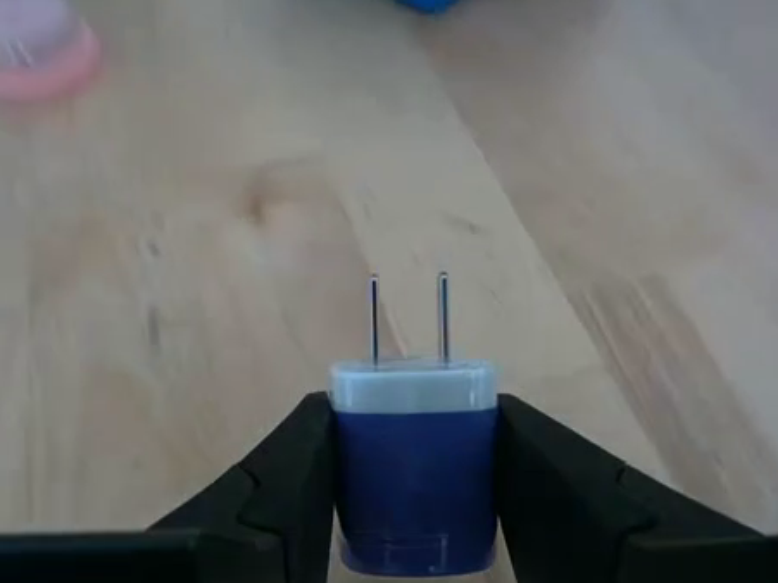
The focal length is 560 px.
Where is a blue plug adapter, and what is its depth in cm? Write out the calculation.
Pixel: (416, 464)
Edges: (338, 434), (496, 421)
Apparent size = √((496 - 338)² + (434 - 421)²) = 159 px
Actual size ≈ 2.6 cm
Depth = focal length × actual size / apparent size = 560 × 2.6 / 159 = 9.2 cm
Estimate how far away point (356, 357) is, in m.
0.141
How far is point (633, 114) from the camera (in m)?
0.180
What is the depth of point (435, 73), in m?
0.195
